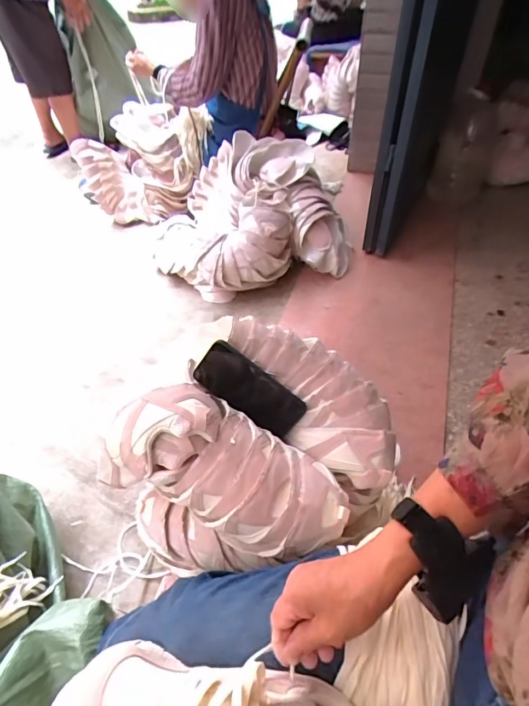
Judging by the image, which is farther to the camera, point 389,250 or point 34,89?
point 34,89

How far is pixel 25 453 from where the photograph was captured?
1100mm

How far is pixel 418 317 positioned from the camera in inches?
53.60

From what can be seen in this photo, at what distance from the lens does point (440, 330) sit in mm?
1304

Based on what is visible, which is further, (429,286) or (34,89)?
(34,89)

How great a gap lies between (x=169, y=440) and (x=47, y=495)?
65.0 cm

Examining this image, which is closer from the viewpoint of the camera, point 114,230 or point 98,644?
point 98,644

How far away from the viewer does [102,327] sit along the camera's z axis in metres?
1.444

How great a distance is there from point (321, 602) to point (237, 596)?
0.124 metres

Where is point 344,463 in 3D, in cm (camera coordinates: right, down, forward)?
(11.4, 15.9, 60.6)

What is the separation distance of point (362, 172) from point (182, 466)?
1.978 m

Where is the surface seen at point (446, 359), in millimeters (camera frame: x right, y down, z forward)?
(524, 20, 1220)

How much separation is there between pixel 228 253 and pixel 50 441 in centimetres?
75.1

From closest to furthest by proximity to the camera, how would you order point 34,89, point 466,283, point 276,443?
point 276,443, point 466,283, point 34,89

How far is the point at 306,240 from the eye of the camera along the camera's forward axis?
4.822 ft

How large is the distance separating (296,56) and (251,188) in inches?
20.45

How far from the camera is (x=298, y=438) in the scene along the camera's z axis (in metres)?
0.638

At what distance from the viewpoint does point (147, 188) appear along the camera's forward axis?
166.6 cm

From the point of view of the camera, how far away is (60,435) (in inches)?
44.50

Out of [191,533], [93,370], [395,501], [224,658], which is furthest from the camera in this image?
[93,370]

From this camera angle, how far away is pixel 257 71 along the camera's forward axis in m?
1.461

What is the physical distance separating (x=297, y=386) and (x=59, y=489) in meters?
0.712

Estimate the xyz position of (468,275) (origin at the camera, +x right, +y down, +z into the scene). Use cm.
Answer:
(72.5, -27.5, 150.3)
